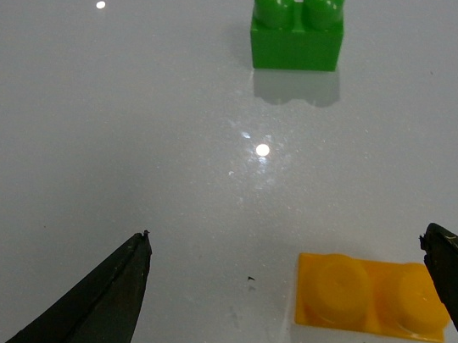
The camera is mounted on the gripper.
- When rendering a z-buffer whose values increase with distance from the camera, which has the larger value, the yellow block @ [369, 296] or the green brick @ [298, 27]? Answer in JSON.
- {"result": "the green brick"}
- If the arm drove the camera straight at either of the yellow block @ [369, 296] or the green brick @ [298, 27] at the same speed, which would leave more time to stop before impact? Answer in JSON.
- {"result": "the green brick"}
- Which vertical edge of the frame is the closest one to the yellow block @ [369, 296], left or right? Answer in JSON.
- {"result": "right"}
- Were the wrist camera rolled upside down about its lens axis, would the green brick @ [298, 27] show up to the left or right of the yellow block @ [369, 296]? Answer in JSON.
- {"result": "right"}
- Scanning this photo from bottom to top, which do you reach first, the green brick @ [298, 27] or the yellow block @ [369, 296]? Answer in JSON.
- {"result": "the yellow block"}
